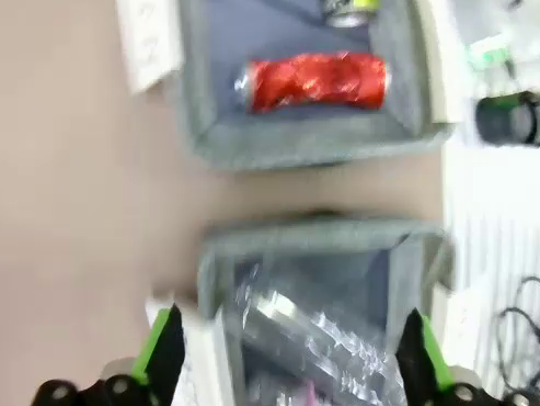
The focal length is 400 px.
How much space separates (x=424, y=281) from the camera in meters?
0.376

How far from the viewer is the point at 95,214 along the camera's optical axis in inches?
14.93

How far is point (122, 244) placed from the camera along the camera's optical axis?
385 millimetres

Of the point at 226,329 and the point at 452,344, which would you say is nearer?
the point at 452,344

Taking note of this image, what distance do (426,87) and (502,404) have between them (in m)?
0.320

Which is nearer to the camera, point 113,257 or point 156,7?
point 156,7

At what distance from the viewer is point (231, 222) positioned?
391 millimetres

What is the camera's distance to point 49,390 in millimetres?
86

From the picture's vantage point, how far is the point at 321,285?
15.63 inches

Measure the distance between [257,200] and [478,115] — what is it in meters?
0.375

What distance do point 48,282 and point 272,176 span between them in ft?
0.883

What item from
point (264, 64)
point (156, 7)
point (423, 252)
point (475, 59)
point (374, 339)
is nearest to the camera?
point (156, 7)

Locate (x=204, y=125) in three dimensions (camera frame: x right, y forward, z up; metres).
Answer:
(-0.060, 0.355, 0.071)

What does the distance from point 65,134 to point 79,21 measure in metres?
0.120

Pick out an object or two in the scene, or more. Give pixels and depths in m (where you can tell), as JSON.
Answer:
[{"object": "plastic bin", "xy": [337, 273], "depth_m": 0.397}, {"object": "basket", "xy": [295, 143]}, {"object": "red can", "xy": [316, 80], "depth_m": 0.331}]

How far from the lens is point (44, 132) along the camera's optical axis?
0.363 meters

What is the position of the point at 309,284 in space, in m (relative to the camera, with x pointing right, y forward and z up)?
(0.040, 0.395, -0.082)

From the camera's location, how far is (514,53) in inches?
18.63
